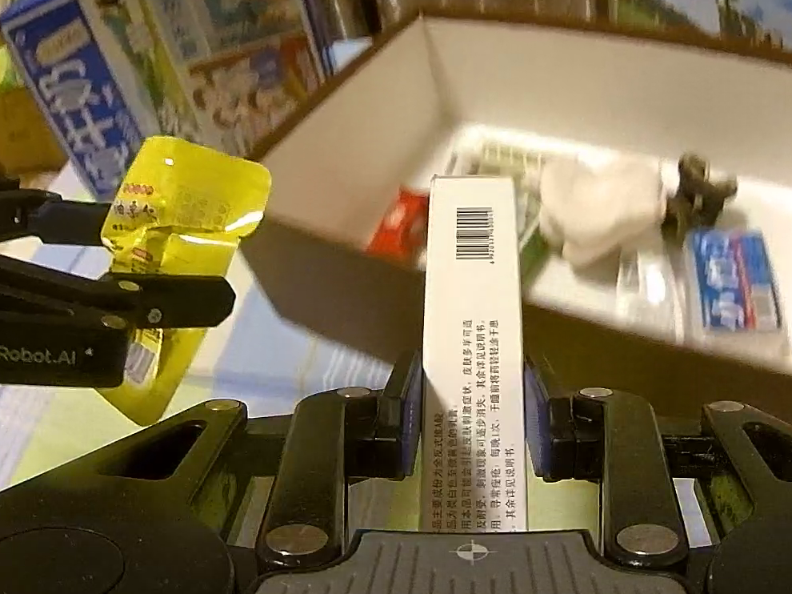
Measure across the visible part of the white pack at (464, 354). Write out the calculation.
True span ≈ 2.3 cm
Edge pixels: (422, 354), (522, 354)
Span in pixels = 522 - 422 = 100 px
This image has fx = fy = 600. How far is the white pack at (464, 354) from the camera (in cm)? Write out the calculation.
Depth = focal length × true span / span in pixels = 600 × 2.3 / 100 = 13.8 cm
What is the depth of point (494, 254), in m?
0.15
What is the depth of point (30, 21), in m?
0.39
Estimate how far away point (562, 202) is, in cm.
36.7
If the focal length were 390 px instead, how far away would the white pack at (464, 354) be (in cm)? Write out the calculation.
Depth = focal length × true span / span in pixels = 390 × 2.3 / 100 = 9.0 cm
